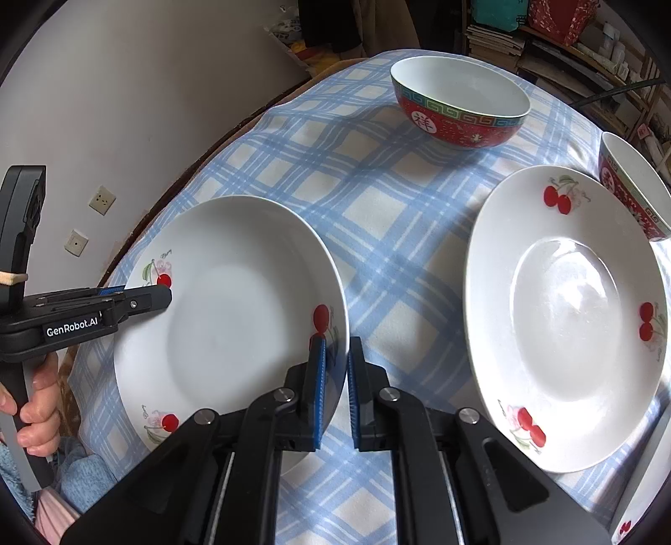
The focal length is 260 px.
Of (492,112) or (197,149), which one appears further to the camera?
(197,149)

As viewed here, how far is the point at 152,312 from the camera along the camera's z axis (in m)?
0.166

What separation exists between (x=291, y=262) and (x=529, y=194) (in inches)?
6.22

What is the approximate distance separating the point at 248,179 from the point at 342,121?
100mm

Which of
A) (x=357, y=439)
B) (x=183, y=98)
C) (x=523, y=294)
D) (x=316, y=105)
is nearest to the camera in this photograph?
(x=357, y=439)

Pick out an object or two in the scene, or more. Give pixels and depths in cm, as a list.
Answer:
- cherry plate [235,302]: 16.0 cm

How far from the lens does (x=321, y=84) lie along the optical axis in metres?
0.277

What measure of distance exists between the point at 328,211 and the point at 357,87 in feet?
0.656

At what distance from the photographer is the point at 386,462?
113 millimetres

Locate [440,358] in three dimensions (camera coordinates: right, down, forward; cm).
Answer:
(5.4, 4.1, 11.9)

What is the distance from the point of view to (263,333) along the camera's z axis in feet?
0.485

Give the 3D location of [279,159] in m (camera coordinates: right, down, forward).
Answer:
(-0.050, -0.107, 0.212)

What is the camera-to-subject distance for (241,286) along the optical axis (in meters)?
0.163

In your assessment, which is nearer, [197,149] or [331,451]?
[331,451]

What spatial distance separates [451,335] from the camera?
121 mm

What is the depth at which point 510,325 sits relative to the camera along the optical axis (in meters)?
0.117

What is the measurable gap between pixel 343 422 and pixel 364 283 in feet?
0.255

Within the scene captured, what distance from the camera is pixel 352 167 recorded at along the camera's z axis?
0.174 meters
